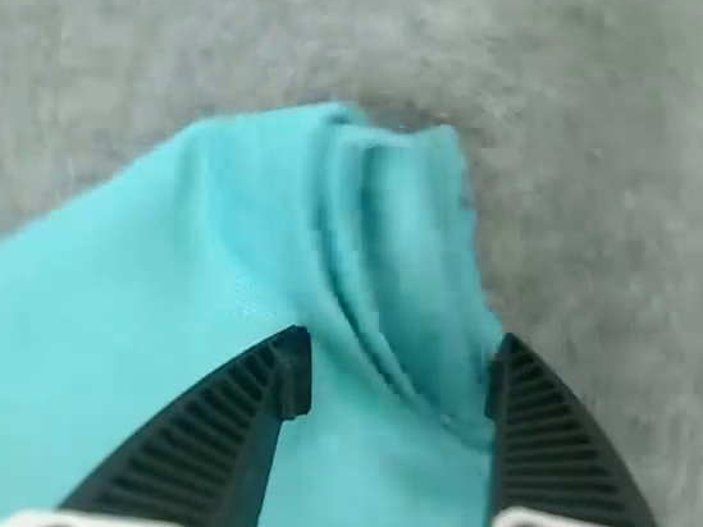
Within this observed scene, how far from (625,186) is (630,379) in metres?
0.059

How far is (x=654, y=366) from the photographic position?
179 mm

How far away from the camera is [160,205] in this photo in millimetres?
143

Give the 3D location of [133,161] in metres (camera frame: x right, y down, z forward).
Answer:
(-0.057, -0.027, 0.150)

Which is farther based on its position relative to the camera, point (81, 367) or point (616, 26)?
point (616, 26)

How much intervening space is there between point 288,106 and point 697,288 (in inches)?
5.35

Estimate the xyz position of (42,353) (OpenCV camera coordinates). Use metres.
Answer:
(-0.076, 0.022, 0.143)

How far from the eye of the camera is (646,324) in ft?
0.582

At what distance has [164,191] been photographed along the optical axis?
5.60 inches

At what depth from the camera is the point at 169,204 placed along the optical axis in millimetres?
143

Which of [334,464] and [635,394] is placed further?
[635,394]

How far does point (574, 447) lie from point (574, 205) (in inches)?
3.78

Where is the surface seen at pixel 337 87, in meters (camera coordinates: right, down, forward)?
(-0.004, -0.049, 0.159)

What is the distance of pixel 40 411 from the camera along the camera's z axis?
0.473 ft

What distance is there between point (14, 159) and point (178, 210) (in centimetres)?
4.6

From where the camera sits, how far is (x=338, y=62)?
0.158 m

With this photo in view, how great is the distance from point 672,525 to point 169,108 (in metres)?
0.195

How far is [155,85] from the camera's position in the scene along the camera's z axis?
15.2 cm

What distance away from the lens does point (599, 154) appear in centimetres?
17.2

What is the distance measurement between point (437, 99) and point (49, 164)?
0.347ft
